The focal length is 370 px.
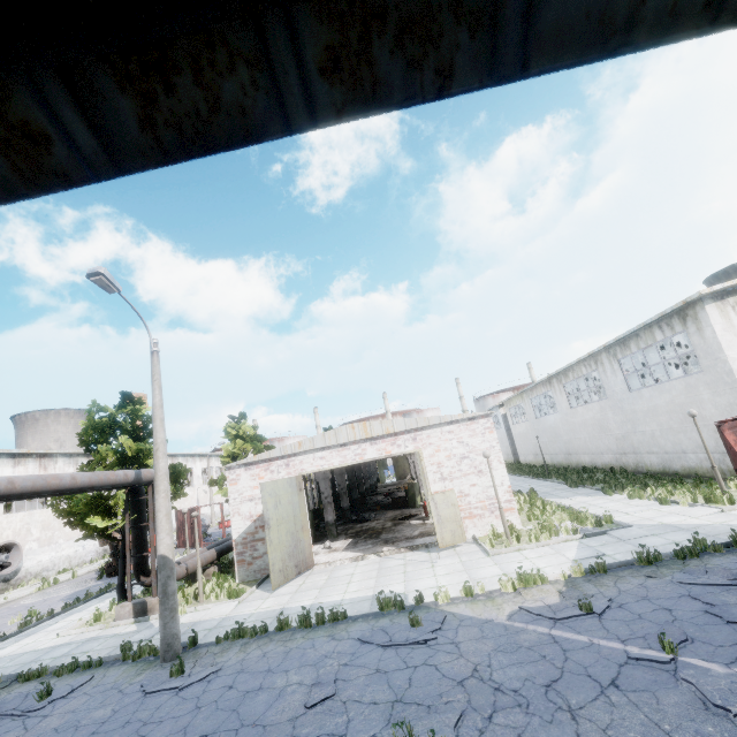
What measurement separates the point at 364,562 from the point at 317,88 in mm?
17025

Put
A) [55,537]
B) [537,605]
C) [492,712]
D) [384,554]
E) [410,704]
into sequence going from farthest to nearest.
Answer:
1. [55,537]
2. [384,554]
3. [537,605]
4. [410,704]
5. [492,712]

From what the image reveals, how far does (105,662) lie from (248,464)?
811 cm

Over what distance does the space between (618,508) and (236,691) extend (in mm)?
15750

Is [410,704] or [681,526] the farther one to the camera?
[681,526]

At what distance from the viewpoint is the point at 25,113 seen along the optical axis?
52 centimetres

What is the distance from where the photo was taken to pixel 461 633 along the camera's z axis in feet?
26.1

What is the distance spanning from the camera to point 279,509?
15.0 m

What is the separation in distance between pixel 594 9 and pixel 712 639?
365 inches

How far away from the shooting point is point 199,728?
21.4 ft

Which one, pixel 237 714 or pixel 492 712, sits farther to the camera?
pixel 237 714

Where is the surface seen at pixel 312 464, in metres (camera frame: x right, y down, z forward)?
(-2.58, 4.45, 17.05)

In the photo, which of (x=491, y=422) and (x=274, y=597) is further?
(x=491, y=422)

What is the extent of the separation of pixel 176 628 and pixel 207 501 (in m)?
49.9

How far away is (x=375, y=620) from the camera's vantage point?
31.2ft

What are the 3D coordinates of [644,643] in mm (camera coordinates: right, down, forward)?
(4798, 4778, 6410)

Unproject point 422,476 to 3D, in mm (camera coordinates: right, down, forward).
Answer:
(2127, 4278, 14641)

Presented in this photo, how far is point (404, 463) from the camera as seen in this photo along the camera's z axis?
206 feet

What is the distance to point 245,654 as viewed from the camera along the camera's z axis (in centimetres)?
905

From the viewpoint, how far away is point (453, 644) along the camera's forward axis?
7617 mm

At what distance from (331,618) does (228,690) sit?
9.89 ft

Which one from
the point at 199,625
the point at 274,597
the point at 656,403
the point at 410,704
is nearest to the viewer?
the point at 410,704

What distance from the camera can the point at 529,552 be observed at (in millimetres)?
12430
